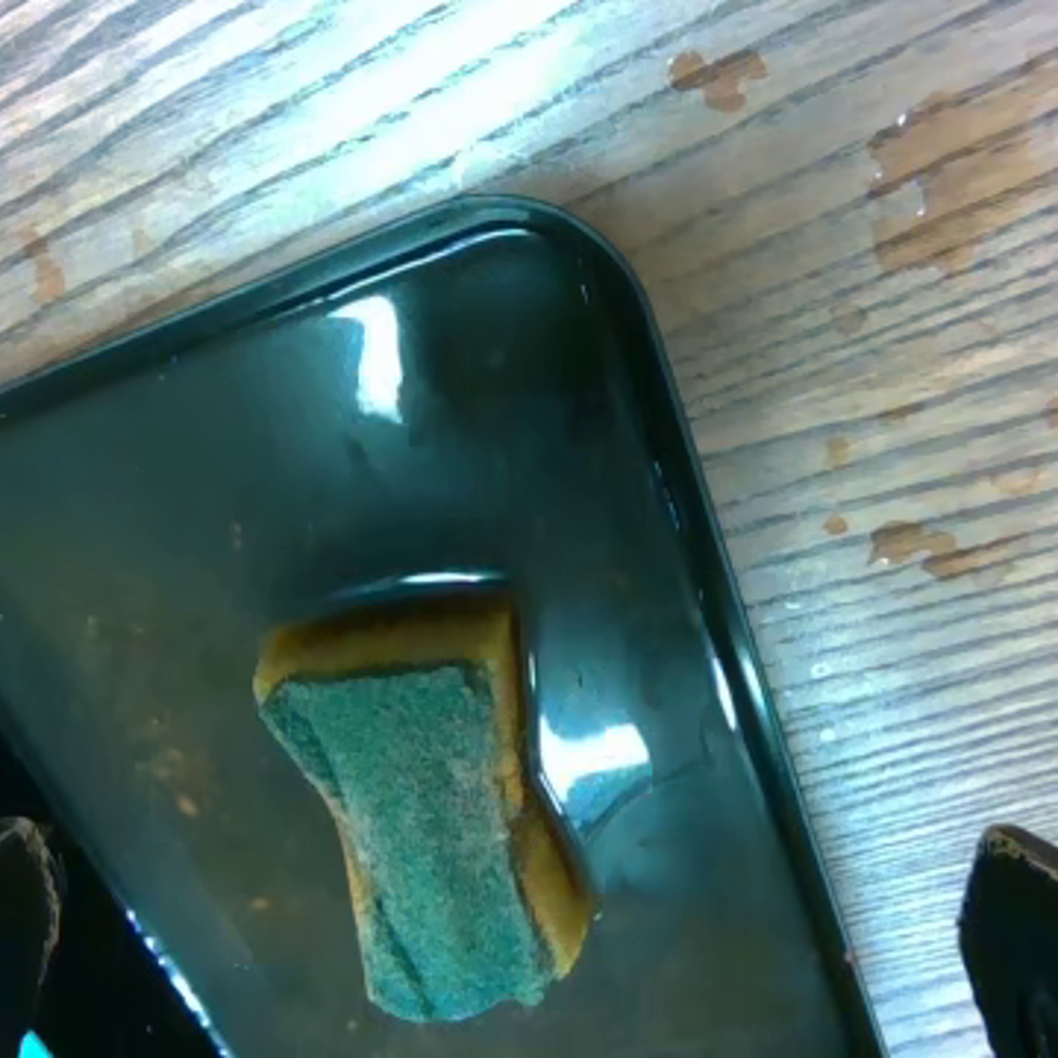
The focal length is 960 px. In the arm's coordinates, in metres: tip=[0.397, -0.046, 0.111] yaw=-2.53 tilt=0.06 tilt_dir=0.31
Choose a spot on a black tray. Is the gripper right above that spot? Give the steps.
Black tray: at (4, 586)
Spot straight below the gripper: (539, 473)
Offset right in the picture ~ -0.124 m
Offset up in the picture ~ -0.032 m
Picture right, in the arm's axes = (cos(yaw), sin(yaw)) = (cos(-2.53), sin(-2.53)) = (-0.819, -0.574)
Picture up, in the arm's axes = (-sin(yaw), cos(yaw)) = (0.574, -0.819)
Move = offset right * picture right + offset up * picture up = -0.124 * (-0.819, -0.574) + (-0.032) * (0.574, -0.819) = (0.083, 0.097) m
Target = tip + move = (0.397, -0.046) + (0.083, 0.097) = (0.480, 0.051) m
Distance to move = sqrt(0.083**2 + 0.097**2) = 0.128 m
Lined up (within 0.02 m)? 0.128 >= 0.02, so no
